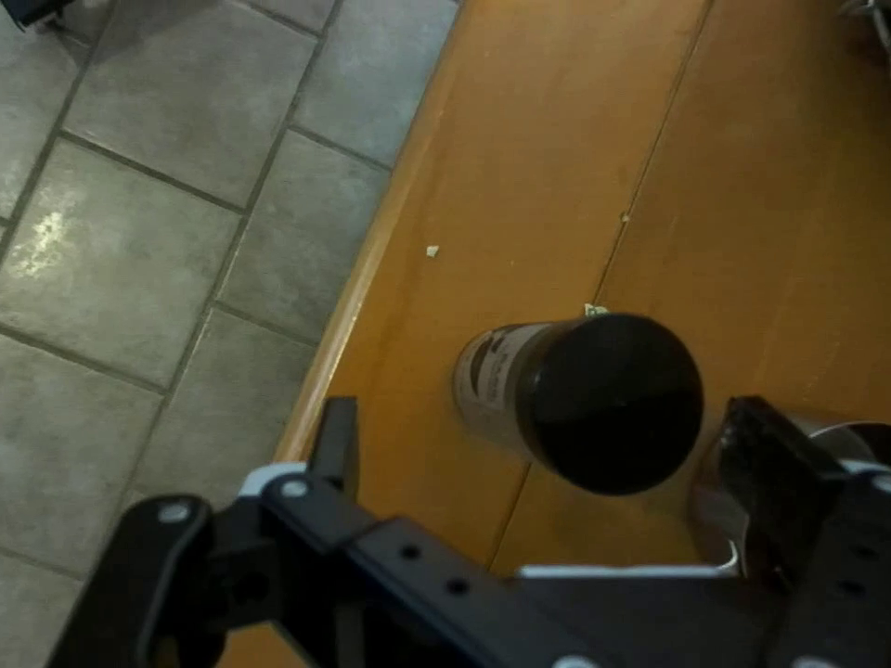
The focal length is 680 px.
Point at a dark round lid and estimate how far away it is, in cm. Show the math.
Pixel: (614, 411)
Edges: (587, 489), (645, 317)
Span in pixels = √((645 − 587)² + (489 − 317)²) = 182 px
Real span ≈ 4.0 cm
Distance = focal length × real span / span in pixels = 680 × 4.0 / 182 = 14.9 cm
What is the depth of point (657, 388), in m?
0.15
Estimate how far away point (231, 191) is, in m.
1.06
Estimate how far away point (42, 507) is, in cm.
101.2
